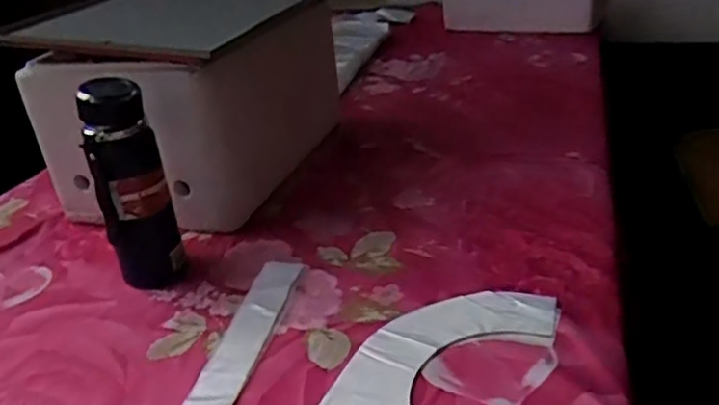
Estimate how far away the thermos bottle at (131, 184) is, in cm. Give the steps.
Endpoints: (99, 78), (161, 288)
Actual size: about 25.4 cm
Size in the image = sqrt((161 - 99)^2 + (288 - 78)^2) = 219 px
Focal length: about 670 px
Distance from the camera = focal length * actual size / size in the image = 670 * 25.4 / 219 = 77.7 cm
